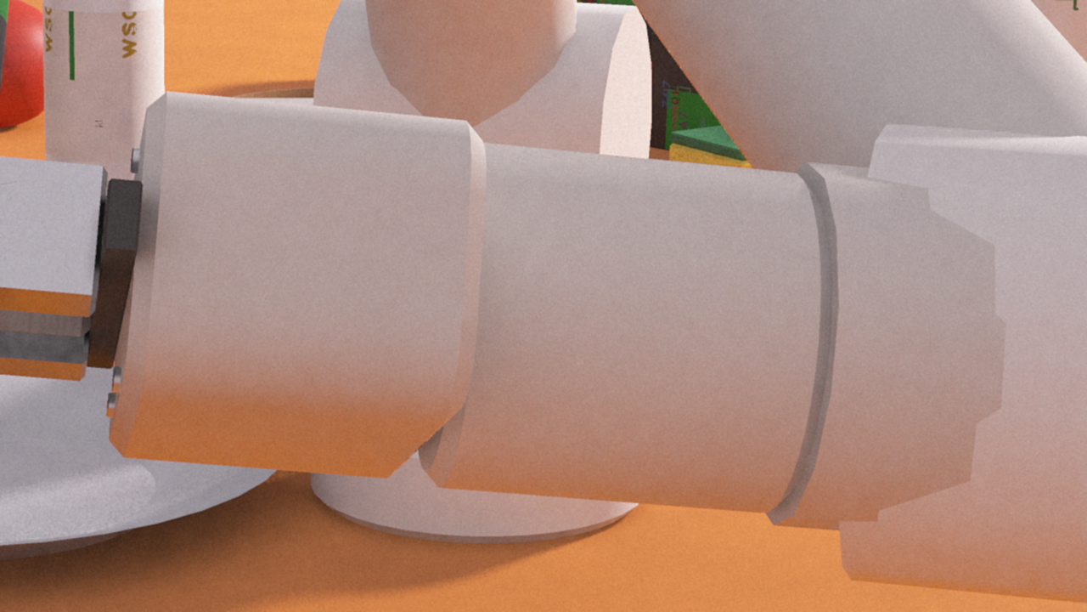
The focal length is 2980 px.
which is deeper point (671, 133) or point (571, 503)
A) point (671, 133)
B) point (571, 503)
A)
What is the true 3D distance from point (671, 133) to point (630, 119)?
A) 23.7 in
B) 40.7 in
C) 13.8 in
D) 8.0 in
A)
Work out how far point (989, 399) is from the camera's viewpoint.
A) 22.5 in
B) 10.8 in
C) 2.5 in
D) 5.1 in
A)
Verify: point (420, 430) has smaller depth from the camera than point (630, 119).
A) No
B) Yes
B)
